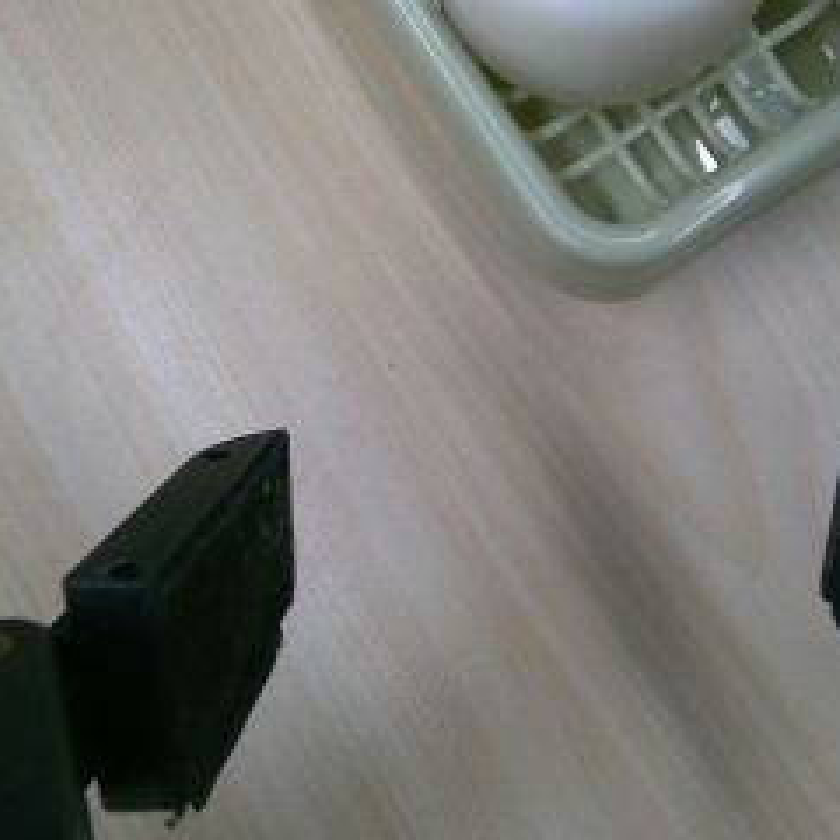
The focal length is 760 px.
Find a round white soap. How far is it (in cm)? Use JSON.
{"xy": [586, 50], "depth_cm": 12.7}
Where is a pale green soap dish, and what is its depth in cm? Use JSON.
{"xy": [628, 180], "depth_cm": 16.1}
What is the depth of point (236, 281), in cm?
17.8
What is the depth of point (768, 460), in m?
0.17
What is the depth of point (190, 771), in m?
0.07
